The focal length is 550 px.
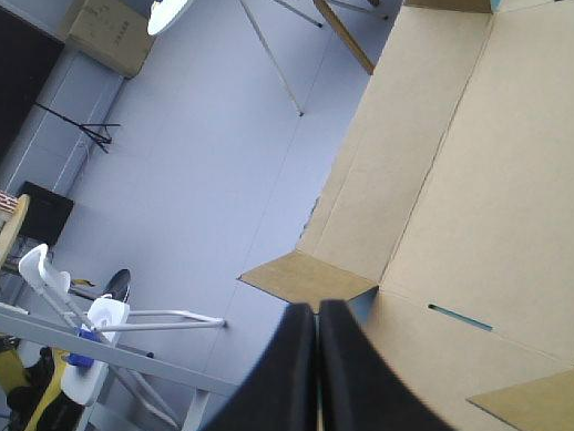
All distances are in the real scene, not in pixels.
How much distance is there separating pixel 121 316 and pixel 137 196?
211.7 cm

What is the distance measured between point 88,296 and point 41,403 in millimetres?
782

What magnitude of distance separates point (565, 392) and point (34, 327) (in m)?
1.598

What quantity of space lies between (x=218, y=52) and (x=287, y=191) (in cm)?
206.6

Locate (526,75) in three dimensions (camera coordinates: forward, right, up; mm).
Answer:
(450, 201, 117)

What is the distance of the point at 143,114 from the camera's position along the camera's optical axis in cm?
508.4

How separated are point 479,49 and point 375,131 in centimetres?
12.3

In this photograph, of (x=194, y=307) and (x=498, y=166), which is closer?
(x=498, y=166)

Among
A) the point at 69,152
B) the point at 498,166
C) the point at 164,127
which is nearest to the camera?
the point at 498,166

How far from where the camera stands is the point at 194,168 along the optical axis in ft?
11.617

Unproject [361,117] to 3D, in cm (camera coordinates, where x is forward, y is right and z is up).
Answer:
(54.9, 7.6, 9.9)

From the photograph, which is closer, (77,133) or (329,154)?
(329,154)

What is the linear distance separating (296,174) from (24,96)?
13.915 ft

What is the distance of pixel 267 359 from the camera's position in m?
0.091

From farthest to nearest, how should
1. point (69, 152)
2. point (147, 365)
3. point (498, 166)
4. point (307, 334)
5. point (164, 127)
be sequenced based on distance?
point (69, 152)
point (164, 127)
point (147, 365)
point (498, 166)
point (307, 334)

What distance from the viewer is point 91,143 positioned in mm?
6051

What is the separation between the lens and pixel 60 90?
5.916 m

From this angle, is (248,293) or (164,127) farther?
(164,127)

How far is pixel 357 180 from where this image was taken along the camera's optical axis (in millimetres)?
531

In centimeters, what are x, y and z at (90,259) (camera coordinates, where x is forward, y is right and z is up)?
(438.1, -153.0, -34.4)

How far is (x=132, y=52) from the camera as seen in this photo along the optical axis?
6105 millimetres

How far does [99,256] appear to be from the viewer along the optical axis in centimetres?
425.2

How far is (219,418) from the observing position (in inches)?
3.04
